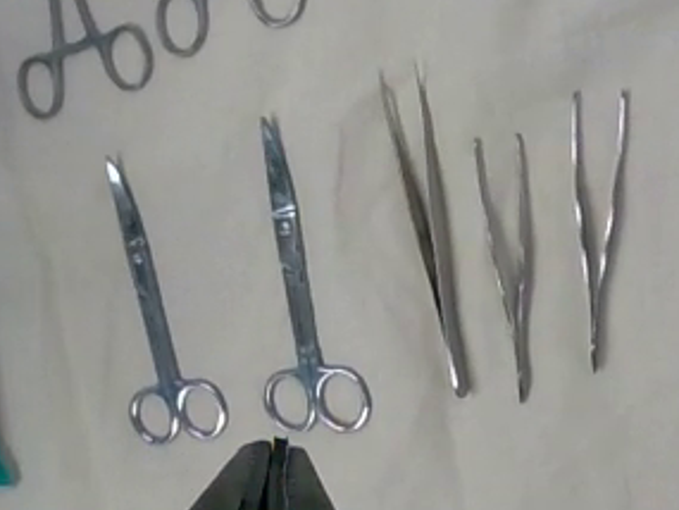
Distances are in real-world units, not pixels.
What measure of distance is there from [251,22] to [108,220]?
0.11m

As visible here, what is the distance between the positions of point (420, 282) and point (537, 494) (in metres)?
0.10

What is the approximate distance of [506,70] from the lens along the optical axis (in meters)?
0.36

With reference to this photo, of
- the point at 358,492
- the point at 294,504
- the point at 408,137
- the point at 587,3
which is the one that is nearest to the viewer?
the point at 294,504

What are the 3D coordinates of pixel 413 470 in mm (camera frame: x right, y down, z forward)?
(31, 91, 391)

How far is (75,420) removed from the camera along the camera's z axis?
461 mm

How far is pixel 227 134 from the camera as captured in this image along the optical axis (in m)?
0.41

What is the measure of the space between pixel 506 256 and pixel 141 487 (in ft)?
0.70

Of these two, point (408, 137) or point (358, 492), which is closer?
point (408, 137)

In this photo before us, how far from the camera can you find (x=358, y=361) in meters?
0.40

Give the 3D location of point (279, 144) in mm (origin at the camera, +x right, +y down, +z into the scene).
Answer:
(-25, -46, 398)

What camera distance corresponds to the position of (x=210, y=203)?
0.41 m

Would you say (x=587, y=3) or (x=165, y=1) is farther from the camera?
(x=165, y=1)

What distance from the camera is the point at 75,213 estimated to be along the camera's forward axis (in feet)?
1.46

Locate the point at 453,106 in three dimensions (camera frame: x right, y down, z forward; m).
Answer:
(0.043, -0.056, 0.367)

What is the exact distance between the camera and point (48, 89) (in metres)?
0.44

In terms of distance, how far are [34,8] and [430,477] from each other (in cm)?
27.9

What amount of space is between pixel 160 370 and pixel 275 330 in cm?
6.6

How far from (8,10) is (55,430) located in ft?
0.67

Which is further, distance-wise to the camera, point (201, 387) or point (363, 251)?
point (201, 387)

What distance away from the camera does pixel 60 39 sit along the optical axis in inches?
17.15

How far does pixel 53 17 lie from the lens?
0.44 metres

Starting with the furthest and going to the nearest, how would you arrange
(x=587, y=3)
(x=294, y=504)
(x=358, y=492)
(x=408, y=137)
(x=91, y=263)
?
(x=91, y=263) → (x=358, y=492) → (x=408, y=137) → (x=587, y=3) → (x=294, y=504)
